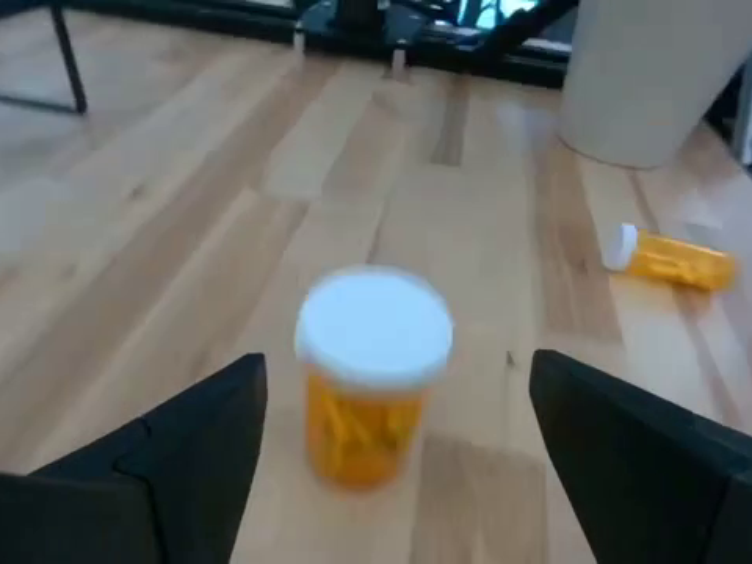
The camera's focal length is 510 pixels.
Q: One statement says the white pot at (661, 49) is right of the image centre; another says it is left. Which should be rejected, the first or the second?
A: the second
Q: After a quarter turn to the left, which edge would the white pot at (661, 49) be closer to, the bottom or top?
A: top
